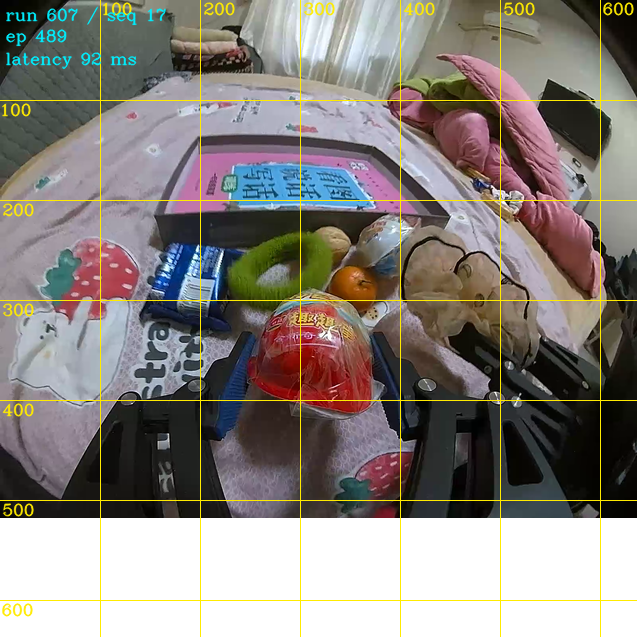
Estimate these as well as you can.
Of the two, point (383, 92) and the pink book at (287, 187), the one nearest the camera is the pink book at (287, 187).
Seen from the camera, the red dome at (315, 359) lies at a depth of 0.087 meters.
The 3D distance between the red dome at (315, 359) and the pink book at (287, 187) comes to 0.235 meters.
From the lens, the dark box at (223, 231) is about 0.191 meters away.
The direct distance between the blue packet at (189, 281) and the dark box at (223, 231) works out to 0.058 meters.
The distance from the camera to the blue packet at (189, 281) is 0.150 meters.
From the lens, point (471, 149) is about 0.528 meters away.
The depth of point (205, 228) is 0.184 meters.
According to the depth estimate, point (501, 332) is 0.109 meters from the camera.
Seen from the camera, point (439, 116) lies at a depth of 0.770 meters.
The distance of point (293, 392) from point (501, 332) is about 0.119 meters.
